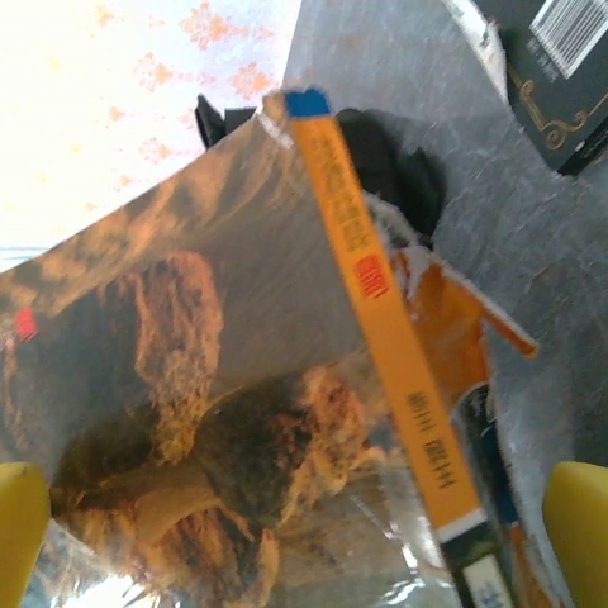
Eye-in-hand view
Q: To end up at the dark book located at (574, 63), does the orange-spined book located at (264, 418) have to move farther from the camera or closer to it?
A: farther
Q: Along the horizontal axis of the image, is the dark book located at (574, 63) left or right of the orange-spined book located at (264, 418)?
A: right
Q: Going by the picture alone, is the dark book located at (574, 63) up or down from the orange-spined book located at (264, 418)? One word.
A: up
